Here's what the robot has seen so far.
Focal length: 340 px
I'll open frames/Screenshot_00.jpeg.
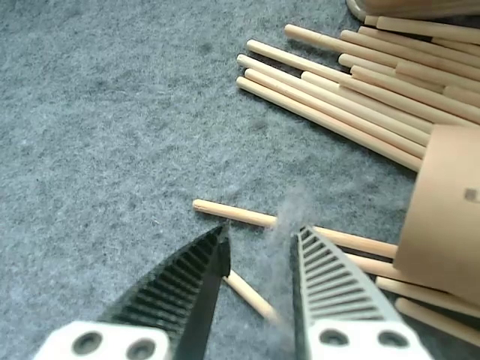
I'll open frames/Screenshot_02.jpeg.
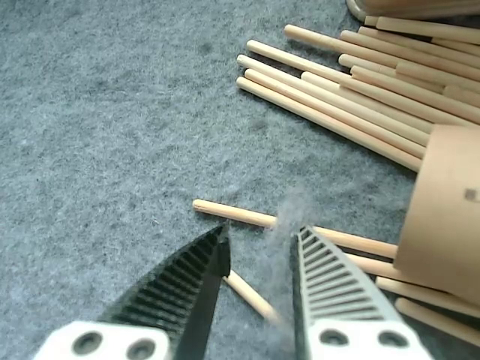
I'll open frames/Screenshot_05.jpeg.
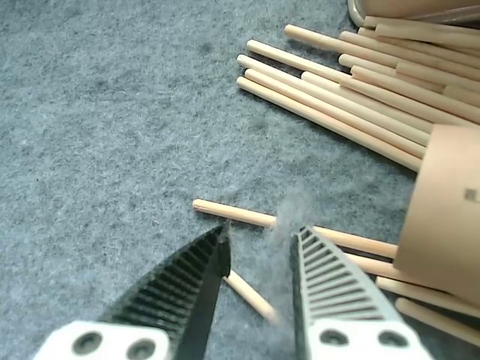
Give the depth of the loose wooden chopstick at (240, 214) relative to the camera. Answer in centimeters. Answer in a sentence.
The distance between the lens and the loose wooden chopstick at (240, 214) is 16.1 cm.
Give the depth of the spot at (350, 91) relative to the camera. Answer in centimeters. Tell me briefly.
The camera depth at the spot at (350, 91) is 16.5 cm.
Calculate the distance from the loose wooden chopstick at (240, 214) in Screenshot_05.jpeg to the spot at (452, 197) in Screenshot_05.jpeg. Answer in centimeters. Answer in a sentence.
The distance of the loose wooden chopstick at (240, 214) in Screenshot_05.jpeg from the spot at (452, 197) in Screenshot_05.jpeg is about 8.9 cm.
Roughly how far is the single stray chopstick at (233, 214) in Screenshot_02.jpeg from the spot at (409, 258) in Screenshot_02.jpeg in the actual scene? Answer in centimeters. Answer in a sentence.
The single stray chopstick at (233, 214) in Screenshot_02.jpeg and the spot at (409, 258) in Screenshot_02.jpeg are 7.9 cm apart.
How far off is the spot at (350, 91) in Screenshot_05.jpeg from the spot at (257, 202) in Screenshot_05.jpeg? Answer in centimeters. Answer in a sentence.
Taking depth into account, the spot at (257, 202) in Screenshot_05.jpeg and the spot at (350, 91) in Screenshot_05.jpeg are 7.0 cm apart.
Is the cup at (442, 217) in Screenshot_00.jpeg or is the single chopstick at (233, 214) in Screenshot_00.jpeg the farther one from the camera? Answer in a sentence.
Comparing the cup at (442, 217) in Screenshot_00.jpeg with the single chopstick at (233, 214) in Screenshot_00.jpeg, the object at greater depth is the single chopstick.
